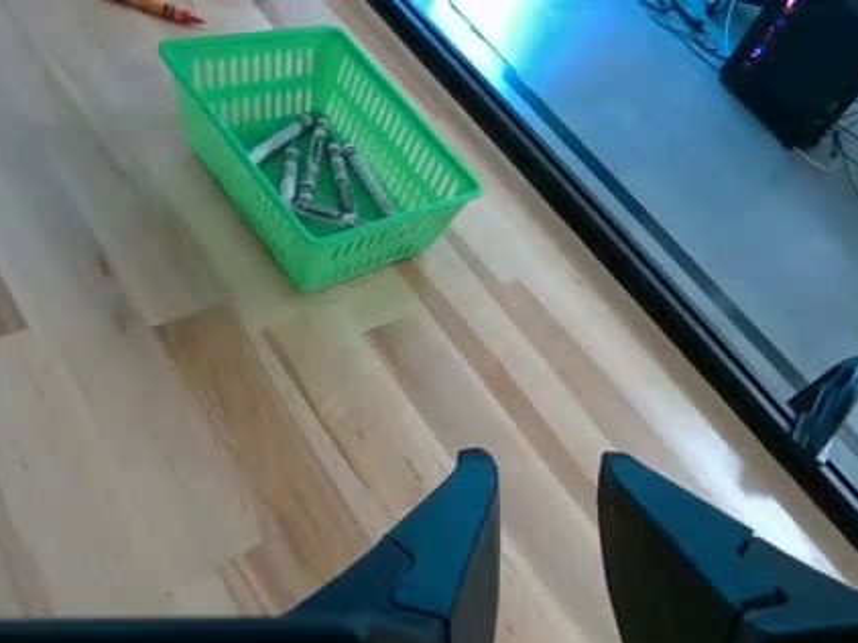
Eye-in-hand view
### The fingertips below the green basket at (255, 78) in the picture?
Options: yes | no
yes

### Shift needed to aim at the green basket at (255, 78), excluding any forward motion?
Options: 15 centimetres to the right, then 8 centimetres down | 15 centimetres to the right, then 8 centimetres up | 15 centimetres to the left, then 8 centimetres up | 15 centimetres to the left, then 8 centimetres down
15 centimetres to the left, then 8 centimetres up

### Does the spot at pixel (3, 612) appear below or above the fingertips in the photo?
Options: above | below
below

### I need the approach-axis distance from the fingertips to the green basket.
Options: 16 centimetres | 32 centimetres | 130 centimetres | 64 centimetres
32 centimetres

